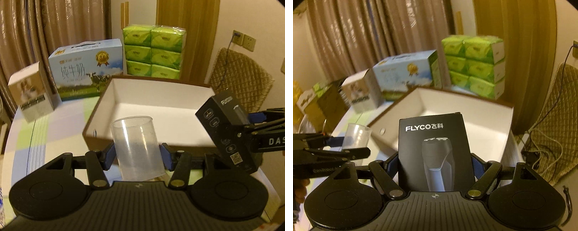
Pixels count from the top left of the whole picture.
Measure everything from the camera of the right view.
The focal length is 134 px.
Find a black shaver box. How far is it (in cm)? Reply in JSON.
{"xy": [434, 151], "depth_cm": 12.3}
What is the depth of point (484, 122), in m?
0.402
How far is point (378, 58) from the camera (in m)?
1.247
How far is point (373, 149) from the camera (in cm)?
43.1
